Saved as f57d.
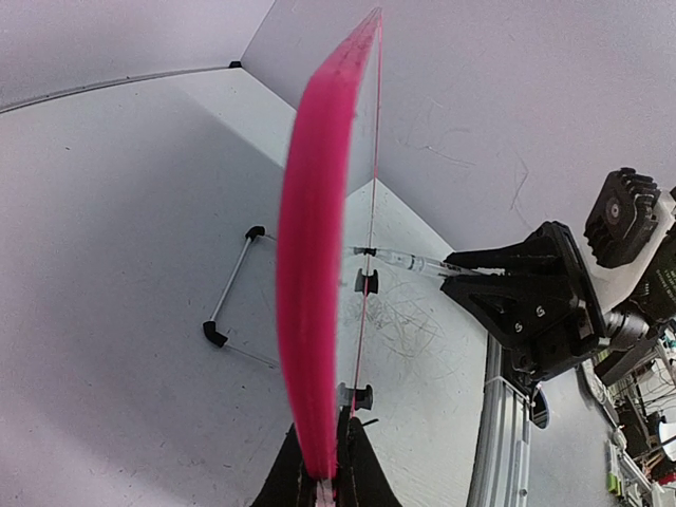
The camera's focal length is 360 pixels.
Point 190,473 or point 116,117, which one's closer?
point 190,473
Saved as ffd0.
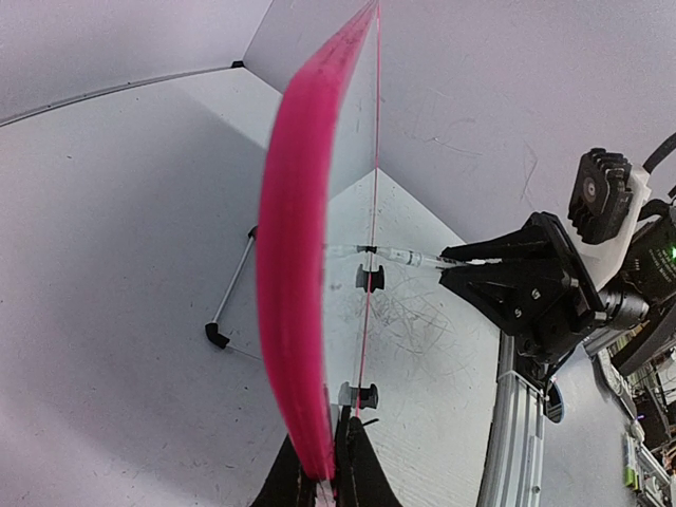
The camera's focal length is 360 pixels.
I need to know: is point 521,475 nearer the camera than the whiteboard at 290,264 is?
no
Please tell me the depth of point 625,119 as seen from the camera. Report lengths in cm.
46.7 centimeters
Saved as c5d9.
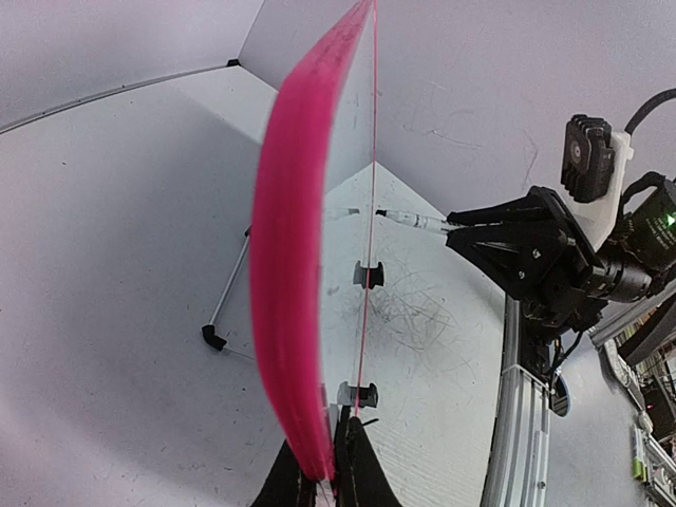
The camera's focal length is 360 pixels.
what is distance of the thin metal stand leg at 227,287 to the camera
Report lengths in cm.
34.2 centimeters
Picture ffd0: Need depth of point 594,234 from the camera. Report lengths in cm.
17.7 centimeters
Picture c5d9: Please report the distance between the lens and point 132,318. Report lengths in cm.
27.1 centimeters
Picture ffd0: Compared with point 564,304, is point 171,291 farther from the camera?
yes
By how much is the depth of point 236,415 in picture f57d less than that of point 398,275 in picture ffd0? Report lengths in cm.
24.0 centimeters
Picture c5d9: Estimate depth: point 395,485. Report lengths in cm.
28.6 centimeters
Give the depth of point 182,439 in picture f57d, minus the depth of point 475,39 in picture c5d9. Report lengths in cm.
-30.2 centimeters
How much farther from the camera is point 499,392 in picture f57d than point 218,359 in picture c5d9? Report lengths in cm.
18.0 centimeters
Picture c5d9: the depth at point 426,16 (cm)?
54.2 centimeters
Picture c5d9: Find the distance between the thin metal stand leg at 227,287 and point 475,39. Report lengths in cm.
57.1 centimeters
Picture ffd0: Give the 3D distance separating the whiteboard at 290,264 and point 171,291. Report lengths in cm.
29.8 centimeters
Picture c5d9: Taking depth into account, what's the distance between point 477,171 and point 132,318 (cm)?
62.2 centimeters
